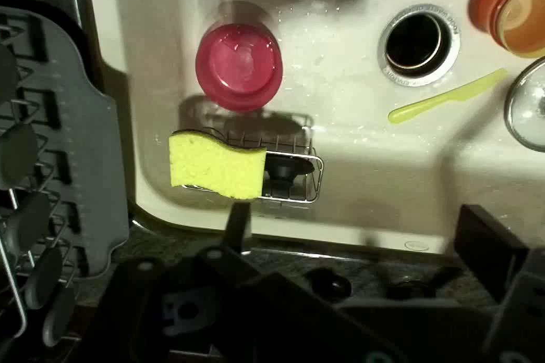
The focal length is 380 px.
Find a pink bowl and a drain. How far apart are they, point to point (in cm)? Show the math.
Pink bowl: at (237, 62), depth ≈ 55.8 cm
Drain: at (420, 39), depth ≈ 54.6 cm
Difference in the image plane ≈ 26.5 cm
Depth difference = 55.8 − 54.6 = 1.2 cm
Straight-line distance = √(difference in the image plane² + depth difference²) = √(26.5² + 1.2²) = 26.5 cm
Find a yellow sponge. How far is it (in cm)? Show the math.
Pixel: (214, 165)
Edges: (169, 155), (263, 174)
Apparent size = √((263 − 169)² + (174 − 155)²) = 96 px
True size ≈ 11.5 cm
Depth = focal length × true size / apparent size = 380 × 11.5 / 96 = 45.5 cm
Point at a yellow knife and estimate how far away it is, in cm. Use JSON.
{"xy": [480, 85], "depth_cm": 56.1}
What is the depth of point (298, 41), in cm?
54.6
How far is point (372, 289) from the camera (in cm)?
48.8
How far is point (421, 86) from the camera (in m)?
0.57
